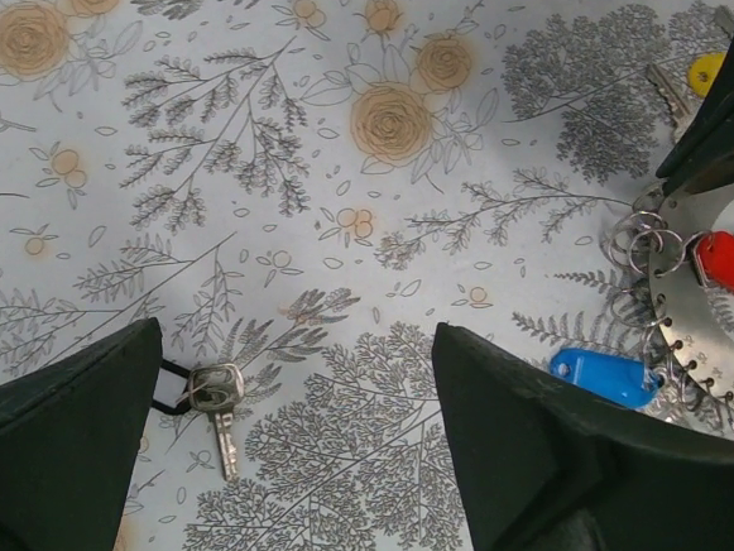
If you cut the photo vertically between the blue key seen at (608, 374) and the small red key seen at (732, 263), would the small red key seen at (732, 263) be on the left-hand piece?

no

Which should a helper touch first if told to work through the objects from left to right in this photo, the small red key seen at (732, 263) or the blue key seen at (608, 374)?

the blue key

